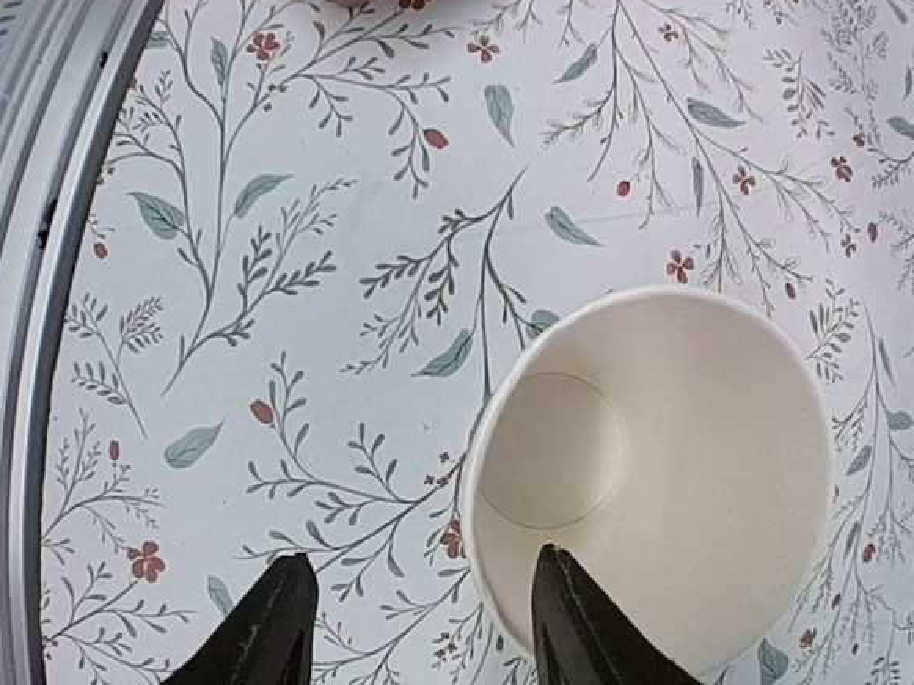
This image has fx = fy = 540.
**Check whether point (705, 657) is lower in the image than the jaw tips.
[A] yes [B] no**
[A]

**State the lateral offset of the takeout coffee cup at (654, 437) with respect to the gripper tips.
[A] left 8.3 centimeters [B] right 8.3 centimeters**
[B]

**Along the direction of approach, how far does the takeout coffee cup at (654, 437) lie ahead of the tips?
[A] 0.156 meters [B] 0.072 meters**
[B]

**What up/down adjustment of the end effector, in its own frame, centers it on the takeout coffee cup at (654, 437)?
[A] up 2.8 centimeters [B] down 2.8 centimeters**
[B]

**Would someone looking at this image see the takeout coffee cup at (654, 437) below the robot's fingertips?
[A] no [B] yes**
[A]

